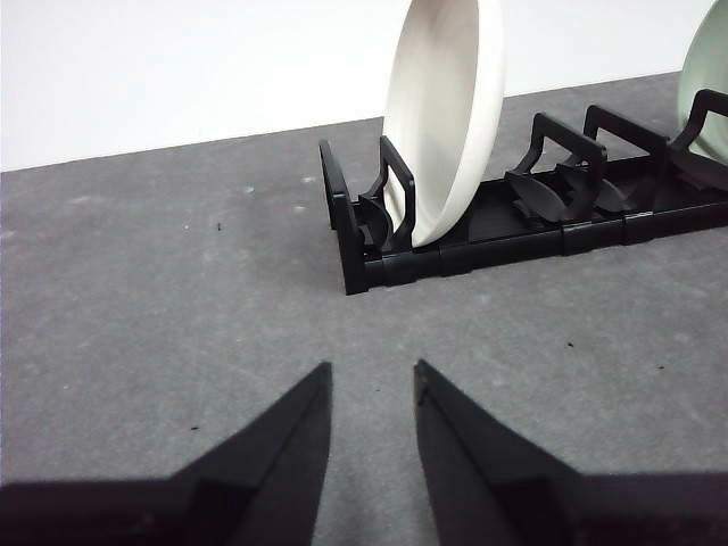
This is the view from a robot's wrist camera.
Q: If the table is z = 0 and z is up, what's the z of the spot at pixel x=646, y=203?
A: Roughly 2.6 centimetres
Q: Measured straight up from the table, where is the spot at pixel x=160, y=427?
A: Roughly 0.0 centimetres
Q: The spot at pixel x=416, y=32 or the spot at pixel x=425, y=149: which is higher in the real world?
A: The spot at pixel x=416, y=32
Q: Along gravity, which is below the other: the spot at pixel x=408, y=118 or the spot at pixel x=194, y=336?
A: The spot at pixel x=194, y=336
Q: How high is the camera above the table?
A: Roughly 21.2 centimetres
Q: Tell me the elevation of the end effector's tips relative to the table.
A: Roughly 11.7 centimetres
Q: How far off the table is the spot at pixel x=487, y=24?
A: Roughly 16.8 centimetres
